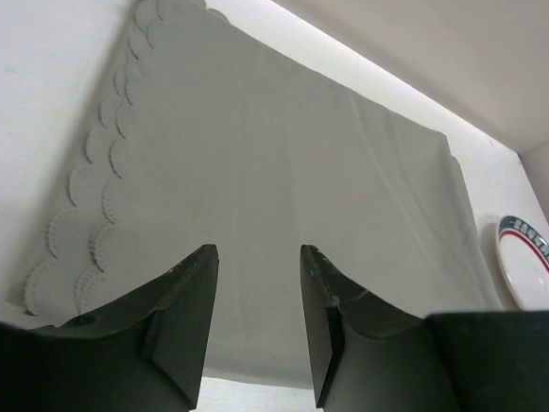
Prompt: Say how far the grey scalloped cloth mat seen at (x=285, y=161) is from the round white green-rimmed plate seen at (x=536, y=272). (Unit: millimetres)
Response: 471 millimetres.

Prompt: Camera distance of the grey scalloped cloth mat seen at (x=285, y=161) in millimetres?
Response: 367 millimetres.

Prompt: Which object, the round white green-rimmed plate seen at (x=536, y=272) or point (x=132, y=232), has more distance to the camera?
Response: The round white green-rimmed plate seen at (x=536, y=272).

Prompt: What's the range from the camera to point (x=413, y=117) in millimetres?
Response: 586 millimetres.

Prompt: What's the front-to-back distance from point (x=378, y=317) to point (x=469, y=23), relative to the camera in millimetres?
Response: 480 millimetres.

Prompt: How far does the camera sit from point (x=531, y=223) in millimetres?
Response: 655 millimetres.

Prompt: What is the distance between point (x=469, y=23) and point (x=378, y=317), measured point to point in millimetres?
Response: 628 millimetres.

